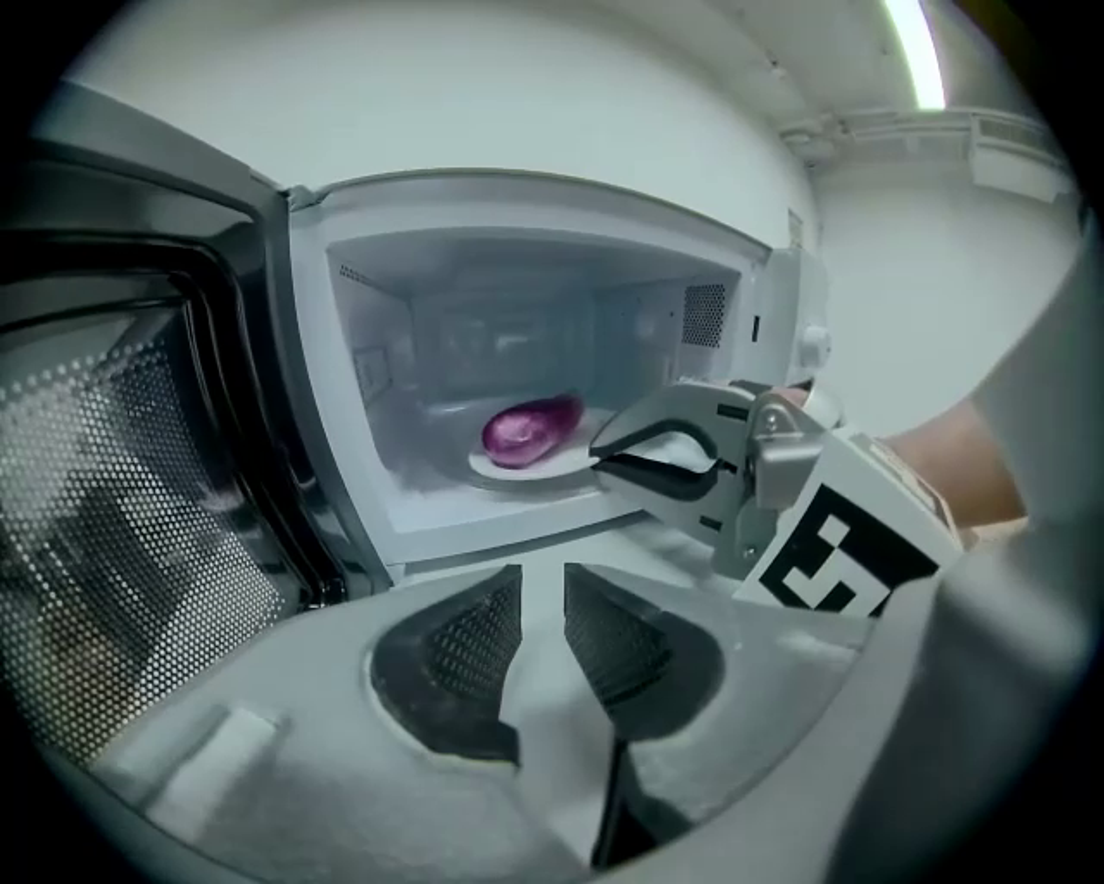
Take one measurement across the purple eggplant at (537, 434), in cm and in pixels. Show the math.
Actual span ≈ 4.1 cm
Opposite edges: (523, 405), (547, 453)
Apparent span = sqrt((547 - 523)^2 + (453 - 405)^2) = 54 px
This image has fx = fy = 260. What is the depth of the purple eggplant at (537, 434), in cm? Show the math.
Distance = focal length * actual span / apparent span = 260 * 4.1 / 54 = 19.7 cm
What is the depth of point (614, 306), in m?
0.345
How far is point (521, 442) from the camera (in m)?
0.188
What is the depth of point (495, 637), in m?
0.091
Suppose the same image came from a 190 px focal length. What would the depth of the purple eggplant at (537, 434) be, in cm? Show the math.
Distance = focal length * actual span / apparent span = 190 * 4.1 / 54 = 14.4 cm
